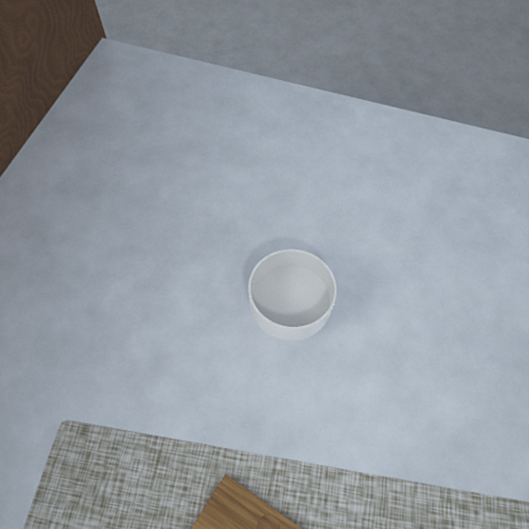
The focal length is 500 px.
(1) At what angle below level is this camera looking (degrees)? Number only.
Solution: 62
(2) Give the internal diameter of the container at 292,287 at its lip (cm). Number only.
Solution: 11.0
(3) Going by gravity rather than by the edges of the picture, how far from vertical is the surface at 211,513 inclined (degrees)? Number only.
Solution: 90
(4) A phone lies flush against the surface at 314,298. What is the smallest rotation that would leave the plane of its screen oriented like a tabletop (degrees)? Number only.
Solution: 0
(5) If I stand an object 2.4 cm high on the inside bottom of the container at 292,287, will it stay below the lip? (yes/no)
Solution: yes
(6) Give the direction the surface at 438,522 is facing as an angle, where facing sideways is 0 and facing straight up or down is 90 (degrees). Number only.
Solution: 90
